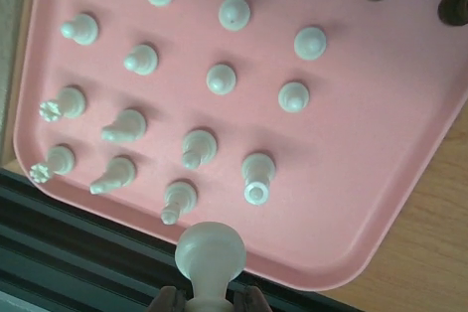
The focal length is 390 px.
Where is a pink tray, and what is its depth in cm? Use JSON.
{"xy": [386, 191], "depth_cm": 21.6}
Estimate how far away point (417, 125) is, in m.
0.203
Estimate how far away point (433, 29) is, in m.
0.187
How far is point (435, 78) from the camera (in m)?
0.194
